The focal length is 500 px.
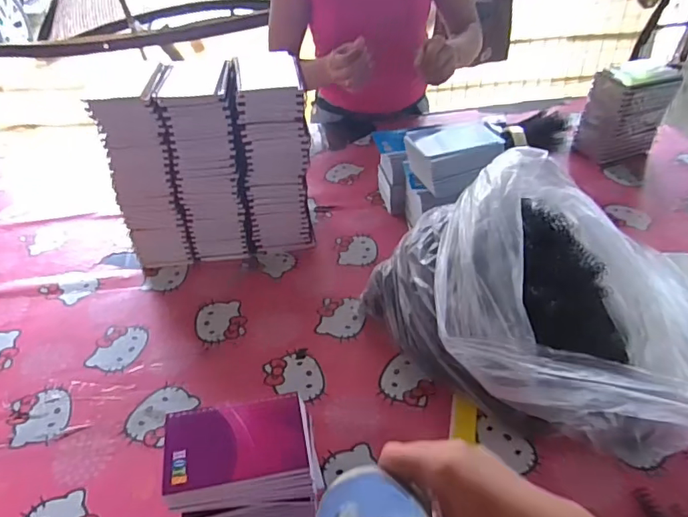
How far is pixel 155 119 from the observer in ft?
2.23

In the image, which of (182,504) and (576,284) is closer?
(182,504)

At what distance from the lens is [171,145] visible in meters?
0.70

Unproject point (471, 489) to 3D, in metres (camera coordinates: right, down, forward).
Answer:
(0.081, 0.148, 0.324)

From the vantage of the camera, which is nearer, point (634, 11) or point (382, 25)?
point (382, 25)

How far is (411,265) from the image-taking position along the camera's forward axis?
65.8 cm

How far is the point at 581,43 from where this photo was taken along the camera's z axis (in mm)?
1912

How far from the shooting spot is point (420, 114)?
1294 millimetres

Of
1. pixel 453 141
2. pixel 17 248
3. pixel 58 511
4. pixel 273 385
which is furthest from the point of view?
pixel 17 248

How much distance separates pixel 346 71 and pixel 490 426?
2.187 ft

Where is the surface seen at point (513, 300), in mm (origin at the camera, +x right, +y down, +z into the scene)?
(186, 46, 555)

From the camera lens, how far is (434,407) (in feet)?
2.05

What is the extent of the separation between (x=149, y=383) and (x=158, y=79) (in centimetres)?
41.9

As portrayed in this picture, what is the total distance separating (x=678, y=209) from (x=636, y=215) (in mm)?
101

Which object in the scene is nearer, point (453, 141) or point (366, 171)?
point (453, 141)

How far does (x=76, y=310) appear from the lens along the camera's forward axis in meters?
0.76

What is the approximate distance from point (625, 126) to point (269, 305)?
2.534 feet

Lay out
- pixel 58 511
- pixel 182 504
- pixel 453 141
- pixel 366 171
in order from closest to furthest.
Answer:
pixel 182 504 → pixel 58 511 → pixel 453 141 → pixel 366 171

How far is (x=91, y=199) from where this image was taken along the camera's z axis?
104.2cm

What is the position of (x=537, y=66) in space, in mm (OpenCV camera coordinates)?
(731, -725, 1913)

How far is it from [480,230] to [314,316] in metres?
0.28

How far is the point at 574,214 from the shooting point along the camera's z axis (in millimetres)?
665

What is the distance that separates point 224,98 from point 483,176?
36.0 centimetres
